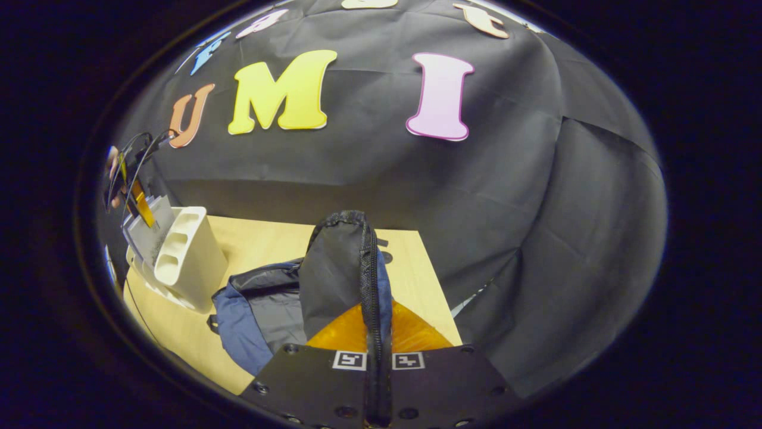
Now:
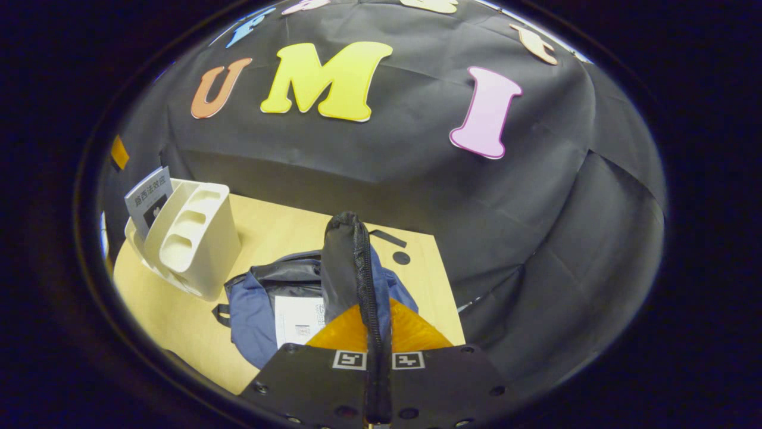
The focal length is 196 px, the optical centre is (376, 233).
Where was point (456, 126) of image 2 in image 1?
[411, 115]
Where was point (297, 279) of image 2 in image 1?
[274, 285]
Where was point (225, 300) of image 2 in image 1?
[214, 311]
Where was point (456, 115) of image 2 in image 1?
[409, 104]
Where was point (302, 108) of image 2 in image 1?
[264, 125]
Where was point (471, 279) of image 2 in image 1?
[468, 270]
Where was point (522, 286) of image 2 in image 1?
[523, 270]
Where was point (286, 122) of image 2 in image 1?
[252, 140]
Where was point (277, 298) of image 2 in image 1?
[258, 304]
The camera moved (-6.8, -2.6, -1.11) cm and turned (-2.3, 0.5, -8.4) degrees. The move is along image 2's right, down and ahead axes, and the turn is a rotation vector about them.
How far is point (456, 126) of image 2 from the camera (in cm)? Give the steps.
In image 1: (411, 115)
Lens distortion: too large to triangulate
Depth by eye ≈ 40.0 cm
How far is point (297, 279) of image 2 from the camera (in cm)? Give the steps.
In image 1: (274, 285)
Lens distortion: too large to triangulate
Depth by eye ≈ 38.6 cm
